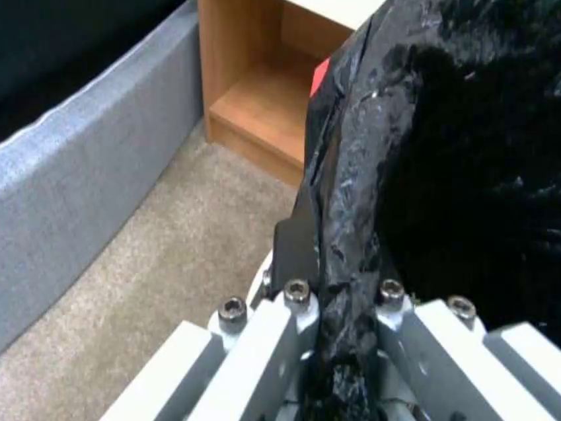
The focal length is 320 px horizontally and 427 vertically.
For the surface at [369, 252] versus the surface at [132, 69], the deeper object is the surface at [132, 69].
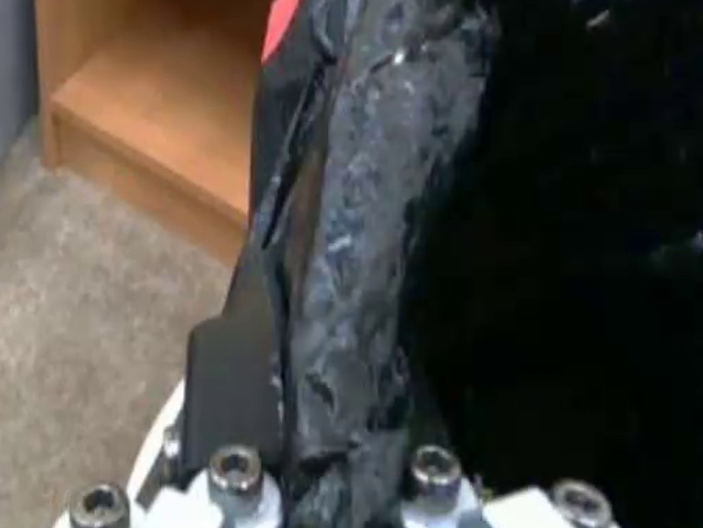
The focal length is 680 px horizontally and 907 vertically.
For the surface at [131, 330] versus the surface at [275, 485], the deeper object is the surface at [131, 330].
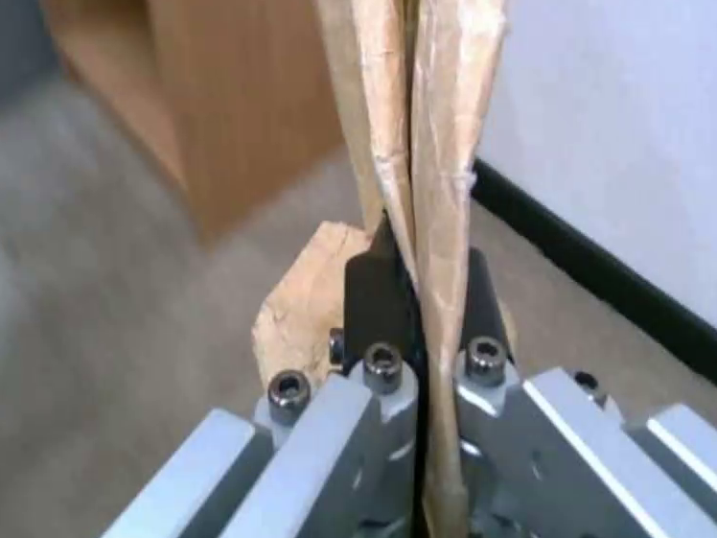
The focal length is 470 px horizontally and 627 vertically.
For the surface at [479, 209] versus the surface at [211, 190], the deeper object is the surface at [479, 209].
